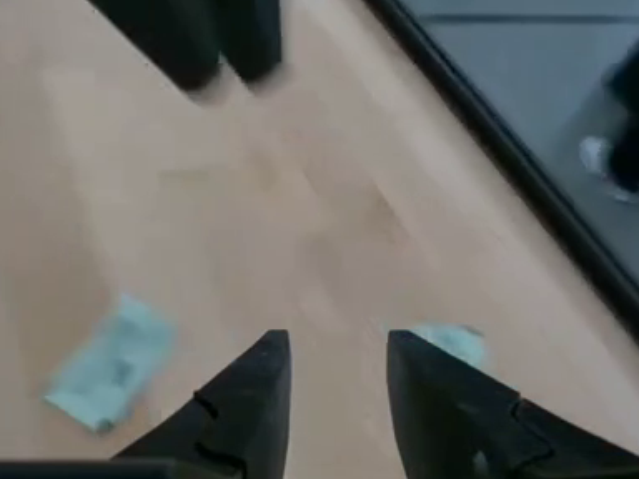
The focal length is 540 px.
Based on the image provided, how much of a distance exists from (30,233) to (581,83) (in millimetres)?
2735

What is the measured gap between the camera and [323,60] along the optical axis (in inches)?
17.42

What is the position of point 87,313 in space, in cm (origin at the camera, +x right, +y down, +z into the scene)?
(-11.2, 3.6, 25.2)

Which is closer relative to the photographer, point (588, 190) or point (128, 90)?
point (128, 90)

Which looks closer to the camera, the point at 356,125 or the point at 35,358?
the point at 35,358

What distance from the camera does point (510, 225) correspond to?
39.3cm

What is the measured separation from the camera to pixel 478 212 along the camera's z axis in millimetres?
390

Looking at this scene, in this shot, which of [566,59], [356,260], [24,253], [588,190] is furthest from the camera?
[566,59]

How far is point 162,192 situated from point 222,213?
0.121 feet

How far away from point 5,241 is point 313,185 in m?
0.182

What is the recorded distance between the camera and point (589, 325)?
1.176 feet

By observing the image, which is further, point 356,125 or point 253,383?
point 356,125

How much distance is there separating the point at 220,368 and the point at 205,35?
18.6 cm

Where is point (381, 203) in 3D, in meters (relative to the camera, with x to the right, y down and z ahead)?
(0.041, -0.023, 0.364)

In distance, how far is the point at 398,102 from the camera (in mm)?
440

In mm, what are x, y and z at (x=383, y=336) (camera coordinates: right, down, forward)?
(35, 54, 300)

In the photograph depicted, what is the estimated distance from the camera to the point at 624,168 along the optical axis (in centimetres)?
226.3

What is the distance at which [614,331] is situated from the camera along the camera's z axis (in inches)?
14.24

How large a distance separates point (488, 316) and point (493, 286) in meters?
0.025

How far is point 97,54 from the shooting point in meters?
0.362

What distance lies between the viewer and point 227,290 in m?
0.285

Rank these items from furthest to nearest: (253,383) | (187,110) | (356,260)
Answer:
(187,110)
(356,260)
(253,383)

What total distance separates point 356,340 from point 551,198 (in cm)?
19.9
